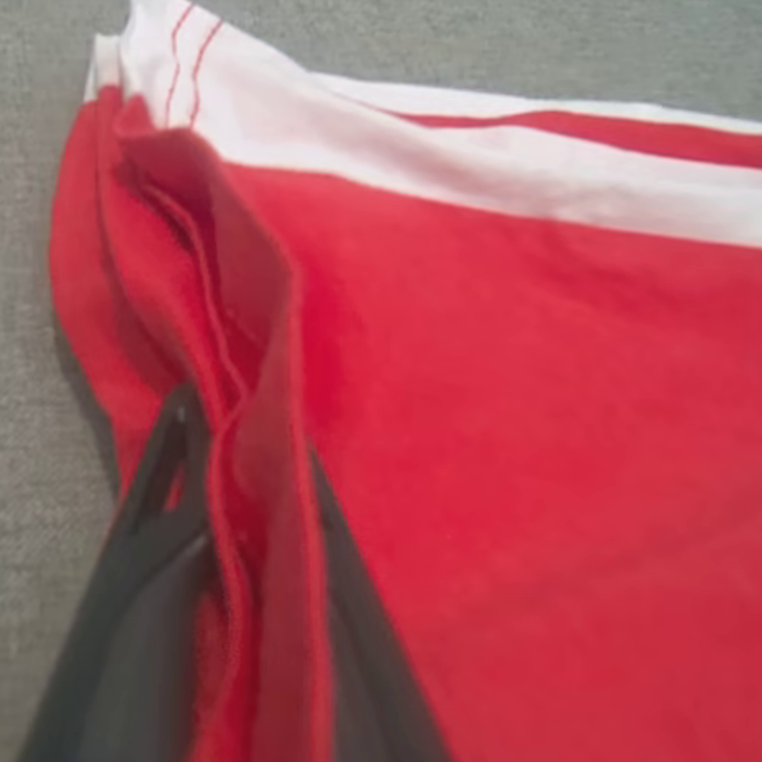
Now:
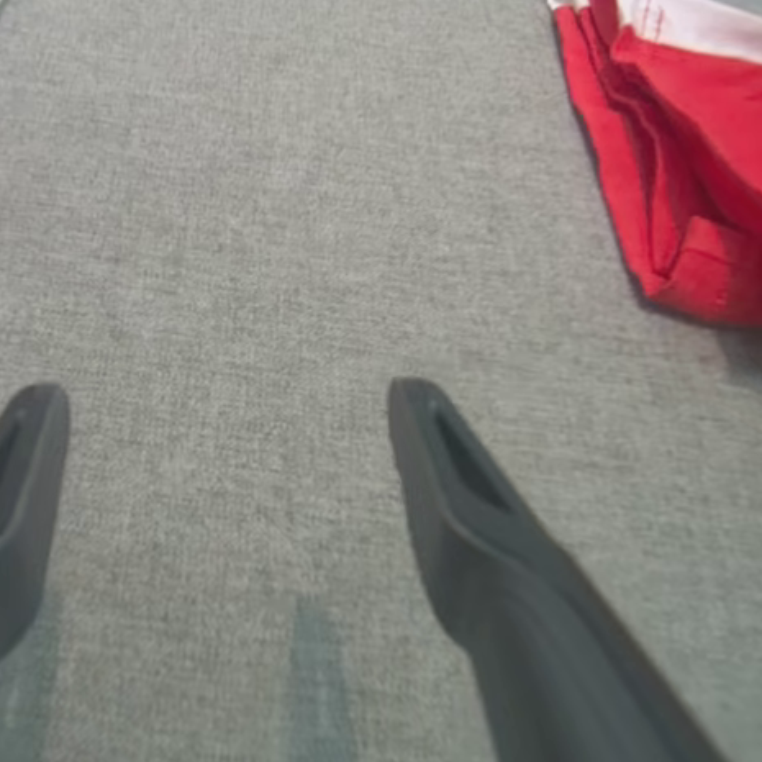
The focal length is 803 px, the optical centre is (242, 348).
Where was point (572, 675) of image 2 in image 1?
on the gripper
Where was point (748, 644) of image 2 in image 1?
out of view
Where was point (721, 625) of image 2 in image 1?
out of view
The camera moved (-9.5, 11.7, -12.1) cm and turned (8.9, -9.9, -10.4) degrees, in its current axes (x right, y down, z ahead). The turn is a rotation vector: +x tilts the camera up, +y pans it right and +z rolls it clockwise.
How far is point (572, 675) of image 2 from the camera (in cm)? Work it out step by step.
In image 1: it moves with the camera, so can't triangulate
Estimated depth ≈ 6.5 cm
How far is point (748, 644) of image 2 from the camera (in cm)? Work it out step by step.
In image 1: out of view, so can't triangulate
Estimated depth ≈ 14.4 cm
